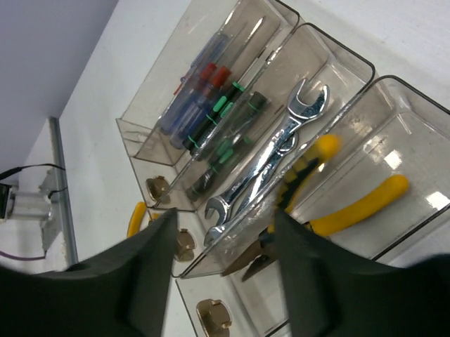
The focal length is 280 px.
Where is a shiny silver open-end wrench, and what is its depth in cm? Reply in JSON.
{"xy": [300, 114], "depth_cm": 24.7}
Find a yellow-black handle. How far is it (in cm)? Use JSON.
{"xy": [396, 185], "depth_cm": 18.8}
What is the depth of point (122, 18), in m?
0.579
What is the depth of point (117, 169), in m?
0.482
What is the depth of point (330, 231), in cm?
20.6
